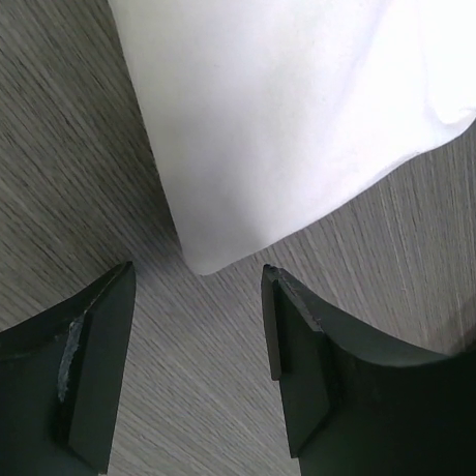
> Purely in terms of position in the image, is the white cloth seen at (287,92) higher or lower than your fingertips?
higher
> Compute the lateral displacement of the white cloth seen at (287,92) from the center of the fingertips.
2.9 cm to the right
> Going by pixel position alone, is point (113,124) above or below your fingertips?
above
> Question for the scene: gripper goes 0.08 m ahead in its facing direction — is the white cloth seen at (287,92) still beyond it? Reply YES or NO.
NO
